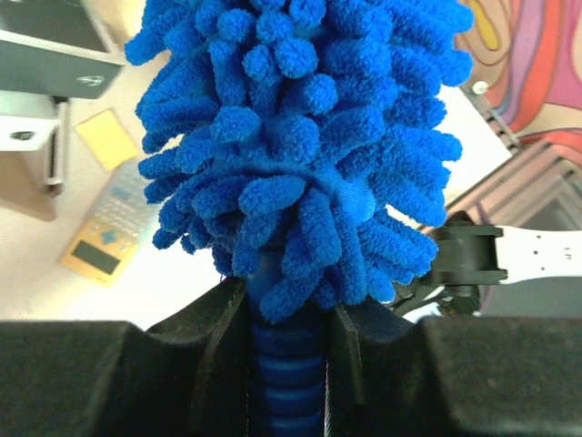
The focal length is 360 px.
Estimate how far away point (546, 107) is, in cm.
57.0
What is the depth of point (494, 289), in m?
0.54
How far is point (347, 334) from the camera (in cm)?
7.2
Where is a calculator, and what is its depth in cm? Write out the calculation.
Pixel: (107, 240)
Edge pixels: (91, 207), (143, 239)
Span in pixels = sqrt((143 - 91)**2 + (239 - 207)**2) = 61 px
Physical span ~ 8.4 cm
Distance = focal length * physical span / span in pixels = 360 * 8.4 / 61 = 49.6 cm
